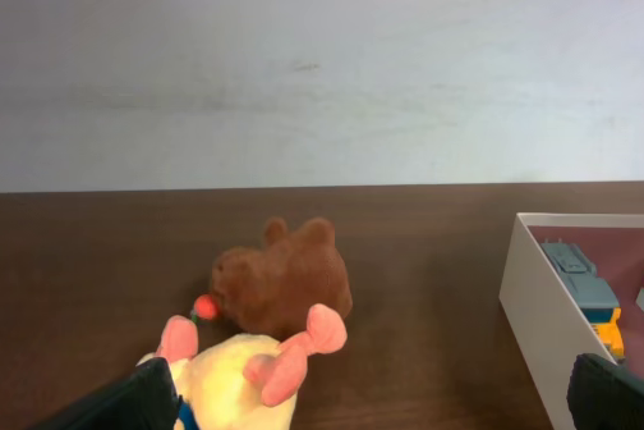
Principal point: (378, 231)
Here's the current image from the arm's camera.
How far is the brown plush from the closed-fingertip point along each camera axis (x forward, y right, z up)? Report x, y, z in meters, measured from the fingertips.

0.228, -0.069, -0.002

